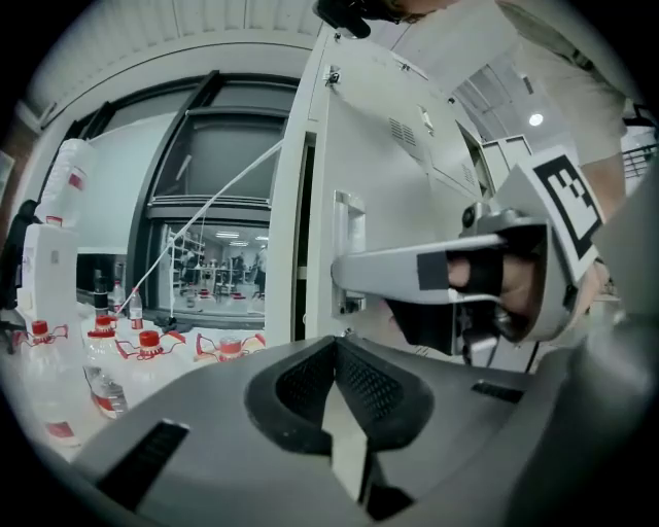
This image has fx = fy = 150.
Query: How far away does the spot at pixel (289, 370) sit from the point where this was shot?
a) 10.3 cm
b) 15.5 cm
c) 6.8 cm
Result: c
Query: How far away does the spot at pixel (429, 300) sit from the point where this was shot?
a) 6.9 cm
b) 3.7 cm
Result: a
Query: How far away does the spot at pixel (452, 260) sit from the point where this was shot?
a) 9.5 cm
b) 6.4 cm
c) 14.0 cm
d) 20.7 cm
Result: b
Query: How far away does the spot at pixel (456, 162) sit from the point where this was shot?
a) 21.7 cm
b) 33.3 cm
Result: b
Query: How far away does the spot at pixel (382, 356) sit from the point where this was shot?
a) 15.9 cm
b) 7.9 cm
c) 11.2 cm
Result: b
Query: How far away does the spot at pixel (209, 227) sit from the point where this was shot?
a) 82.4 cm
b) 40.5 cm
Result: a
